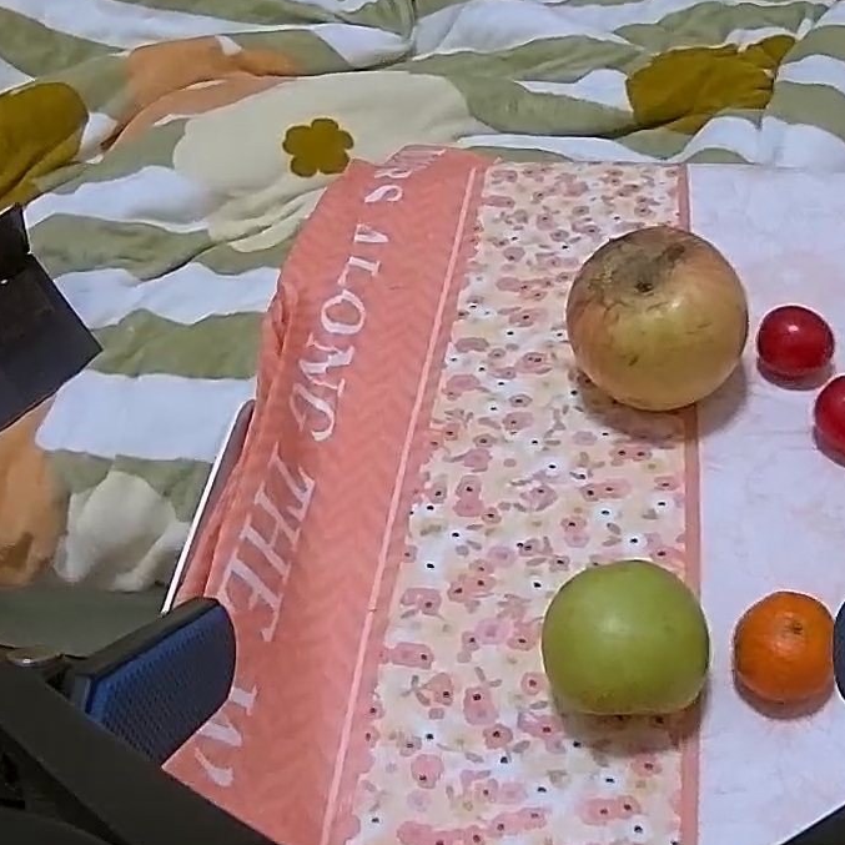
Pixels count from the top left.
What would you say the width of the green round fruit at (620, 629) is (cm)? 4.9 centimetres
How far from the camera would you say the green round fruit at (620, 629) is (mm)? 263 millimetres
